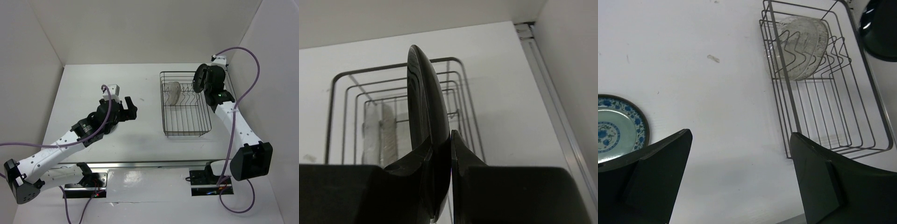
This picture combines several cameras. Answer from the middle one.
Where along the depth axis is the surface at x=431, y=8, counting from the camera? Answer in cm. Answer: 45.4
how much deeper in the frame is the metal rail located at x=546, y=93 than the surface at x=559, y=172
Answer in cm. Answer: 43.2
What's the camera depth reading for the surface at x=545, y=164? Answer in cm. Answer: 38.9
What's the spatial distance between the metal rail located at x=546, y=93 and the surface at x=363, y=128? Answer in cm. Answer: 45.7
Find the real distance, not the image one, between the surface at x=335, y=14 and the surface at x=376, y=151. Answer in cm. Answer: 33.3
I want to know how far the surface at x=431, y=8 is from the surface at x=327, y=79. Answer in cm. Answer: 32.0
In this picture, how far from the camera is the surface at x=363, y=128? Answer in cm. Answer: 42.0
